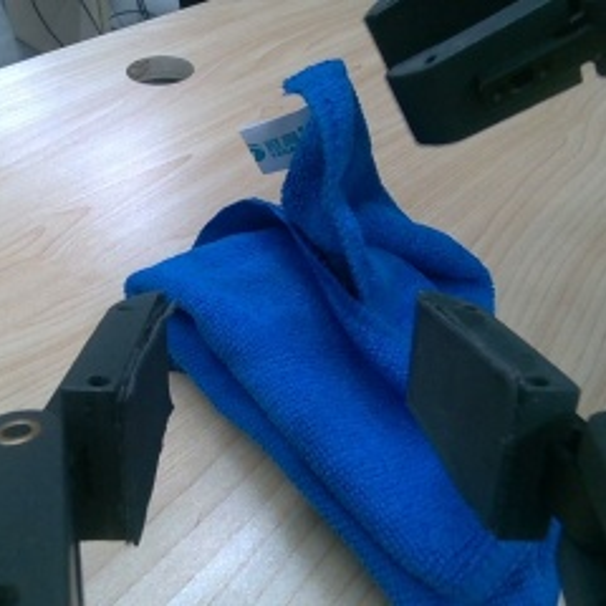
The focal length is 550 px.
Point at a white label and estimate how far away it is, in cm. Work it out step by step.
Location: (271, 137)
Endpoints: (274, 120), (290, 165)
Apparent size = sqrt((290 - 274)^2 + (165 - 120)^2) = 48 px
True size ≈ 1.6 cm
Distance = focal length * true size / apparent size = 550 * 1.6 / 48 = 18.3 cm
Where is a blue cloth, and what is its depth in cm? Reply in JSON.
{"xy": [301, 276], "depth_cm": 20.0}
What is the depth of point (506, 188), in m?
0.303
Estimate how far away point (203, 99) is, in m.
0.369
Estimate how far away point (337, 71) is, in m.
0.142
